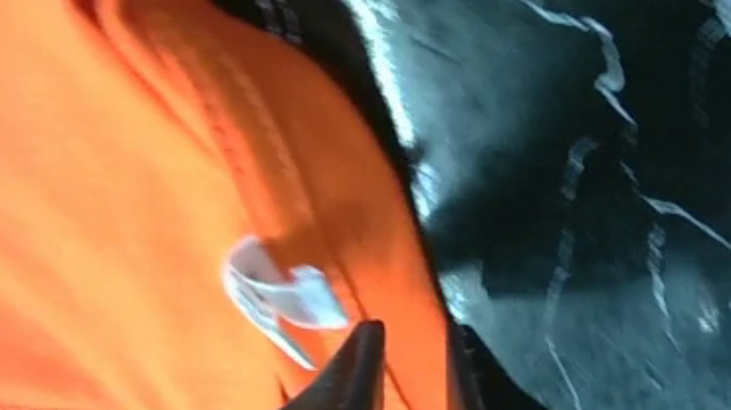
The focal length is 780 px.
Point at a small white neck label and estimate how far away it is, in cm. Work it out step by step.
Location: (302, 300)
Opposite edges: (232, 250), (323, 330)
Size in pixels = √((323 − 232)² + (330 − 250)²) = 121 px
Physical size ≈ 2.3 cm
Depth = focal length × physical size / size in pixels = 780 × 2.3 / 121 = 14.8 cm
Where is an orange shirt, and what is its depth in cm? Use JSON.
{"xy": [38, 139], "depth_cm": 16.6}
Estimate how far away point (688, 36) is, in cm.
12.6
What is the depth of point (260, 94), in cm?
13.4
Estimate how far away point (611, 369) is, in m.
0.16
